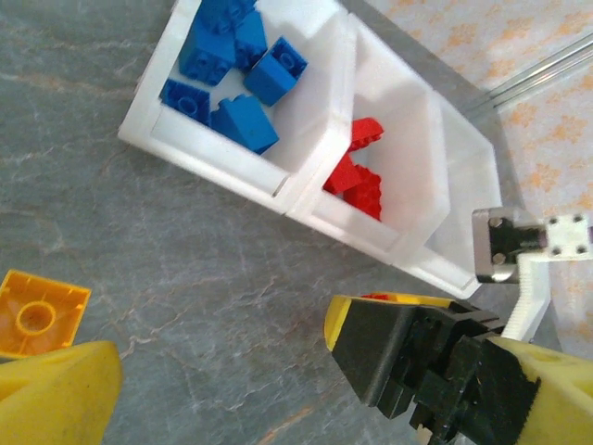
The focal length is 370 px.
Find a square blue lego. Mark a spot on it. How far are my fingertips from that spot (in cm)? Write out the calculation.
Where the fingertips would meet: pixel (296, 358), depth ≈ 9.4 cm
Square blue lego: pixel (239, 120), depth ≈ 25.6 cm
Ahead = object depth − fingertip depth = 25.6 − 9.4 = 16.2 cm
Right of the fingertips ≈ -3.8 cm
Down from the fingertips ≈ -10.7 cm
Total distance = √(ahead² + right² + down²) = √(16.2² + (-3.8)² + (-10.7)²) = 19.8 cm
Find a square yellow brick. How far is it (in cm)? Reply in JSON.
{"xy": [42, 310], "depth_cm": 15.1}
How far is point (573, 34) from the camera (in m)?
0.644
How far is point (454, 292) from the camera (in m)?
0.372
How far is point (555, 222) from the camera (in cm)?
17.0
